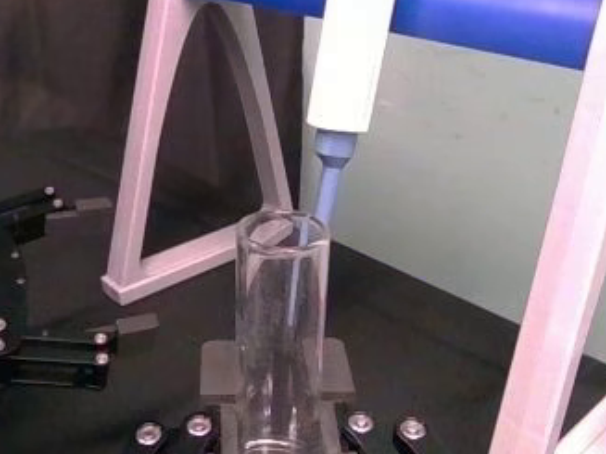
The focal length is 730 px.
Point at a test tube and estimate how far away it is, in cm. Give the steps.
Location: (275, 234)
Edge pixels: (240, 359), (322, 361)
Size in pixels = sqrt((322 - 240)^2 + (361 - 359)^2) = 82 px
True size ≈ 1.6 cm
Distance = focal length * true size / size in pixels = 730 * 1.6 / 82 = 14.2 cm
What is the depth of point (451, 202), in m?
0.84
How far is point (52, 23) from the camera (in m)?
0.80
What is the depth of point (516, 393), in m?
0.28
